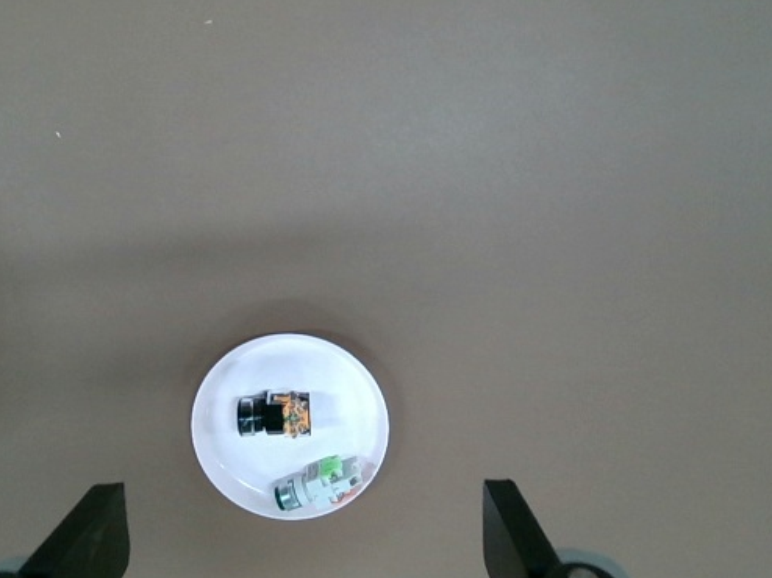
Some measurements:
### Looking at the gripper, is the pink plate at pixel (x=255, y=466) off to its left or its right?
Left.

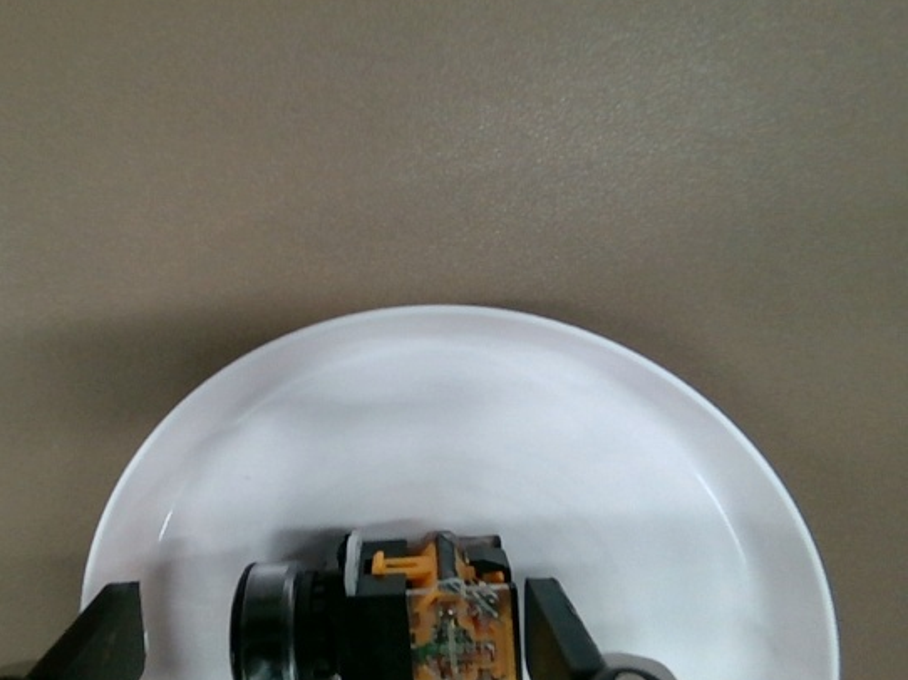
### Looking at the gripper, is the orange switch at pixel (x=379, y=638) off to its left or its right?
Right.

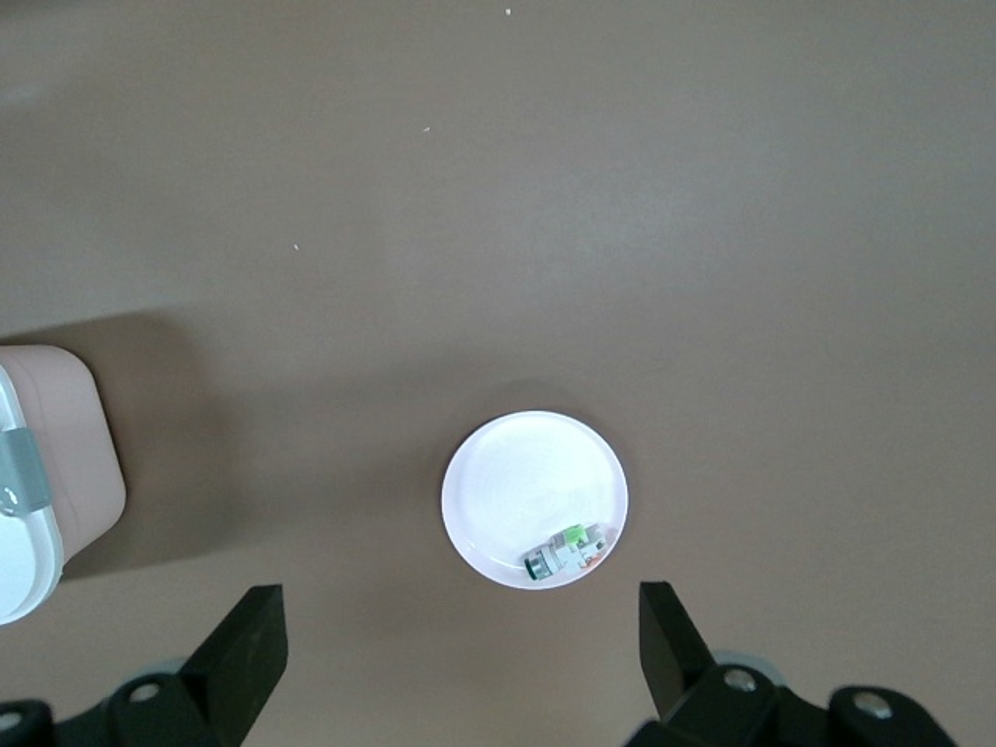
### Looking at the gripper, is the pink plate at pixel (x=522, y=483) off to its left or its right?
Right.

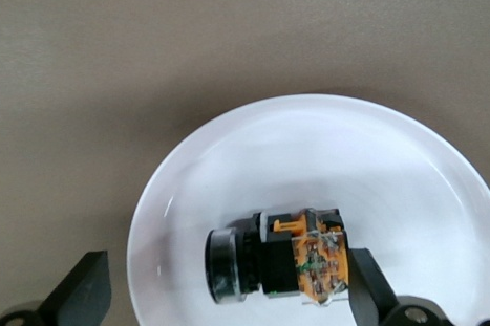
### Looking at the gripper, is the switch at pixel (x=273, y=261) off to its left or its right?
Right.

